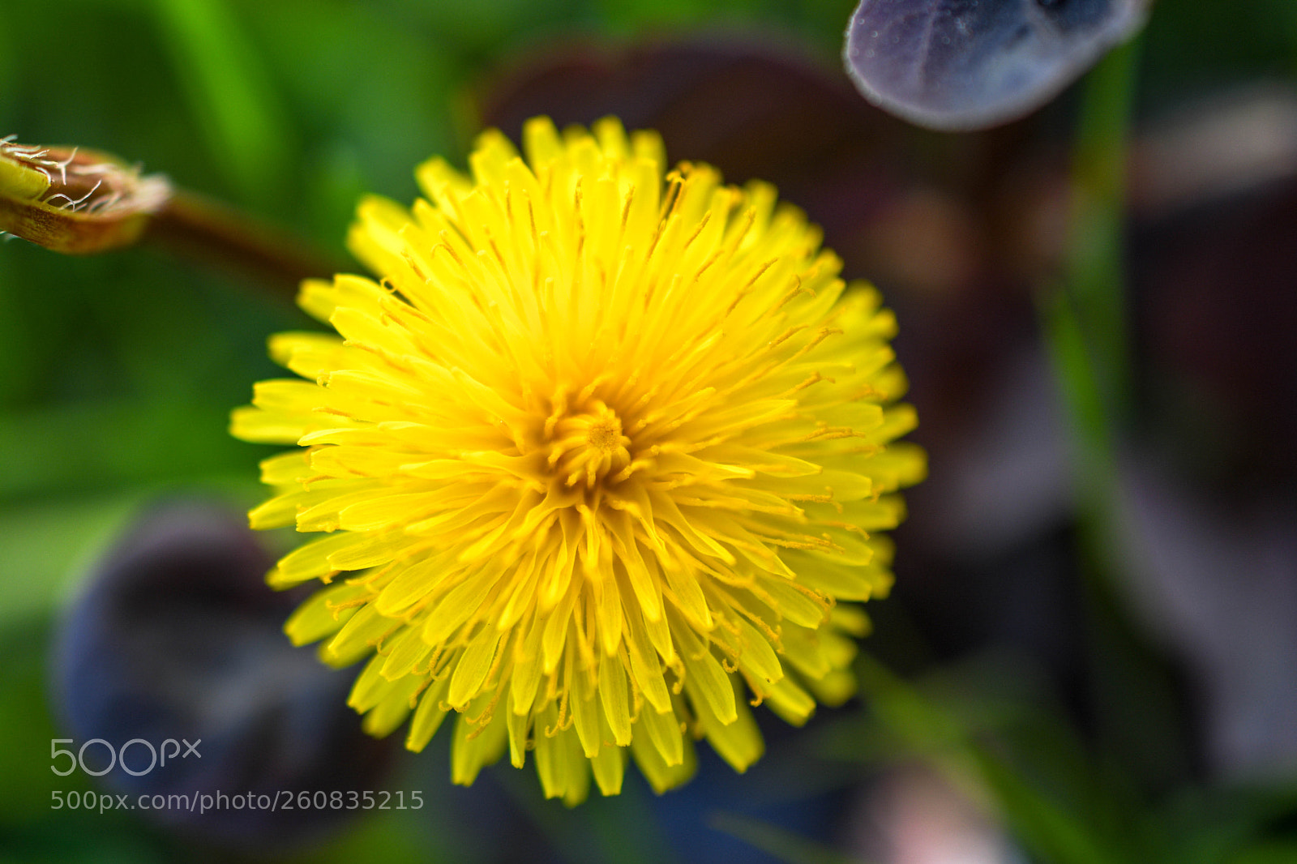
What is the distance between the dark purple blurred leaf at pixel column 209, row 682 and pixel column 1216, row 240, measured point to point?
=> 0.080 m
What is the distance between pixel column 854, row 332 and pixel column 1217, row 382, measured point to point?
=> 0.044 m
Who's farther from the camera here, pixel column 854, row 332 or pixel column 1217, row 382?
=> Pixel column 1217, row 382
